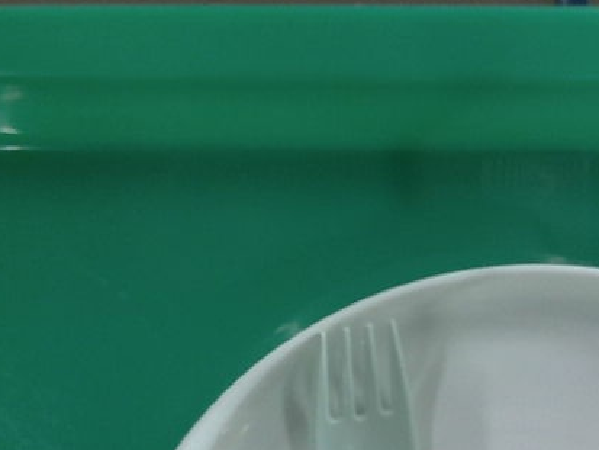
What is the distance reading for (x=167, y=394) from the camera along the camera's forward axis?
16.5 centimetres

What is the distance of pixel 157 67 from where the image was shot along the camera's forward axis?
13.6 centimetres

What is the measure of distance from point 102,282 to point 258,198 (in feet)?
0.140

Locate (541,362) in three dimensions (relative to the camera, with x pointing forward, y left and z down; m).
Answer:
(0.151, -0.056, 0.032)

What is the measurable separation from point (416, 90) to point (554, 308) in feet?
0.186

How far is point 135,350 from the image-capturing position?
0.165 metres

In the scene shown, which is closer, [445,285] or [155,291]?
[445,285]

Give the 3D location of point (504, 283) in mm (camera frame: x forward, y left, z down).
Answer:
(143, -44, 13)

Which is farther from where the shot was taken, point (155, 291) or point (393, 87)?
point (155, 291)

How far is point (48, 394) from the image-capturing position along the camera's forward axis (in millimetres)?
167

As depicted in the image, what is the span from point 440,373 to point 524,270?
0.104ft

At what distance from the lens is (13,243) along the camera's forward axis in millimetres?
167

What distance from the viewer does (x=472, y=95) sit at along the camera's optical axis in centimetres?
14.3

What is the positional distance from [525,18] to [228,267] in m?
0.086

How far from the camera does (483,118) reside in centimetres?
15.2

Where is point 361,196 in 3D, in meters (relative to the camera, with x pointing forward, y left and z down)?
(0.160, -0.015, -0.007)

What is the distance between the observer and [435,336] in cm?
15.1

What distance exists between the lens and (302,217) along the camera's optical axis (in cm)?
16.2

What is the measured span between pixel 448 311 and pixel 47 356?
97mm

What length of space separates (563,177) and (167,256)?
0.316ft
